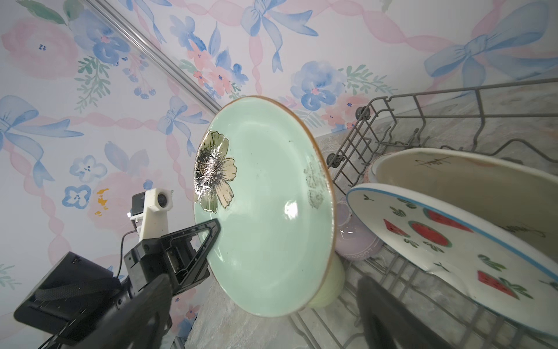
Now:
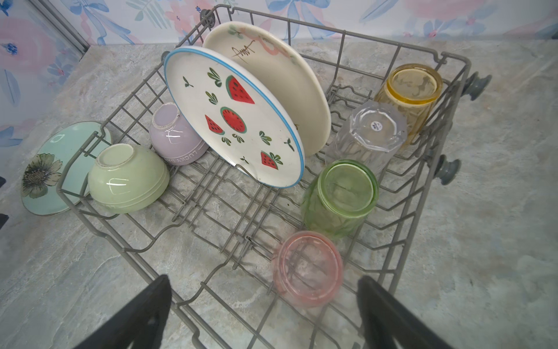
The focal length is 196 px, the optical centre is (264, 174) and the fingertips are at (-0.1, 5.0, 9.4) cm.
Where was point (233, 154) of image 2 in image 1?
[422, 257]
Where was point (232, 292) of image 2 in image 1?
out of view
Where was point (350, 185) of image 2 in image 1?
out of view
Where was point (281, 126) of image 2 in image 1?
[525, 264]
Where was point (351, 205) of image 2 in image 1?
out of view
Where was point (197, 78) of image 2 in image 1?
[381, 199]
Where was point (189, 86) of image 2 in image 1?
[369, 200]
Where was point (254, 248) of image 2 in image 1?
out of view
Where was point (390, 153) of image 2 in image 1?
out of view
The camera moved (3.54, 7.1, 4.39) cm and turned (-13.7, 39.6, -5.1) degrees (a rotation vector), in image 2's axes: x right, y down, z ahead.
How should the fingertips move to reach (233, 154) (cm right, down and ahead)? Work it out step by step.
Same point in image 1: (422, 257)
Lens distortion: small, but non-square pixels can throw off triangulation
Estimated depth ≈ 33.9 cm
Right of the camera ≈ -5.3 cm
Down from the camera ≈ -3.2 cm
Offset = (right, down, depth) - fingertips = (-5.3, -3.2, 33.9) - (-0.1, 5.0, 9.4) = (-5.2, -8.2, 24.5) cm
Between the fingers? no
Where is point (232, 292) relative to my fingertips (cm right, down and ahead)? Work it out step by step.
Same point in image 1: out of view, so can't triangulate
Estimated depth ≈ 27.9 cm
Right of the camera ≈ -4.5 cm
Down from the camera ≈ 15.7 cm
Offset = (right, down, depth) - fingertips = (-4.5, 15.7, 27.9) - (-0.1, 5.0, 9.4) = (-4.4, 10.7, 18.5) cm
Between the fingers? no
